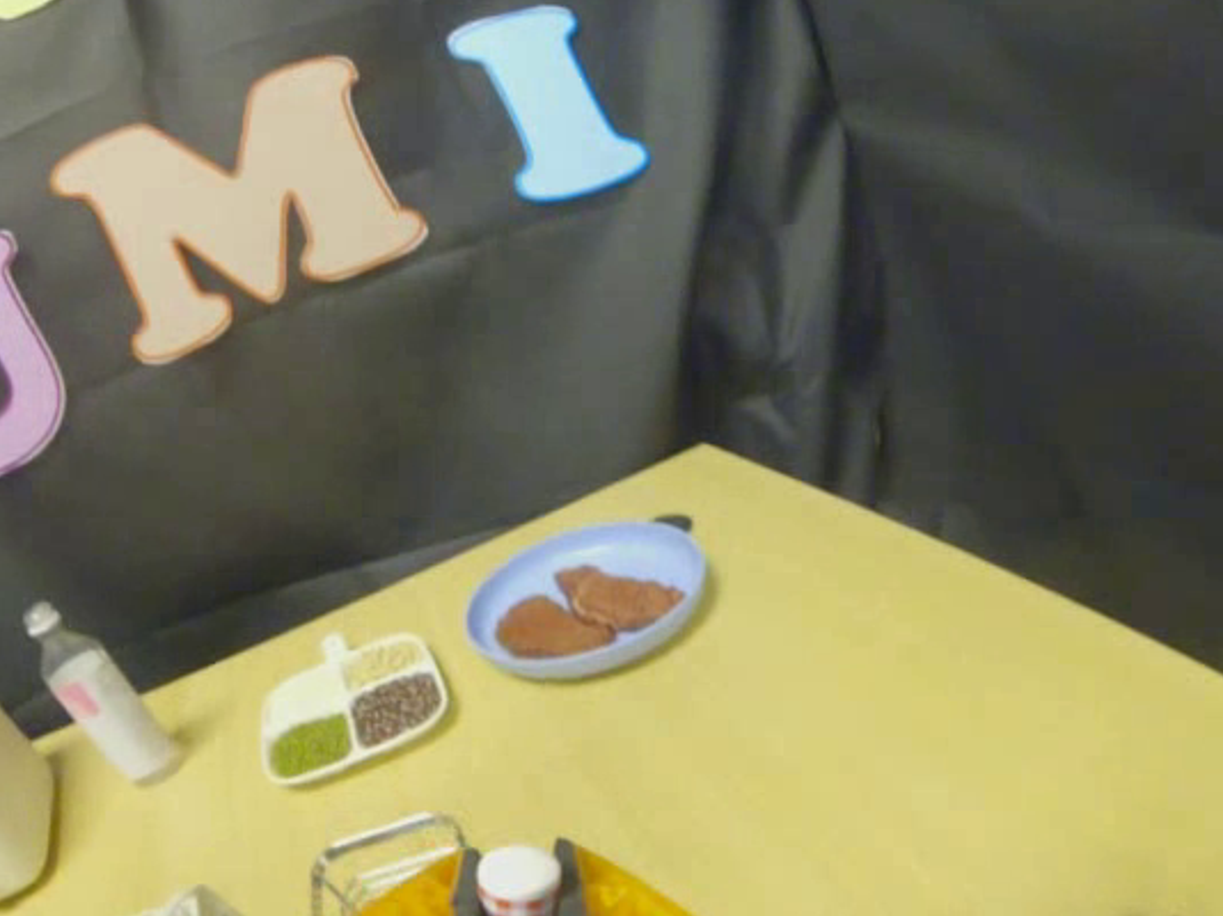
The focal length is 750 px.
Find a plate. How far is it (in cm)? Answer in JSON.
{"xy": [635, 550], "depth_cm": 65.7}
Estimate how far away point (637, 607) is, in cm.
57.9
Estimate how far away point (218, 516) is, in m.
0.855
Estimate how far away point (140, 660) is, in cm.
90.2
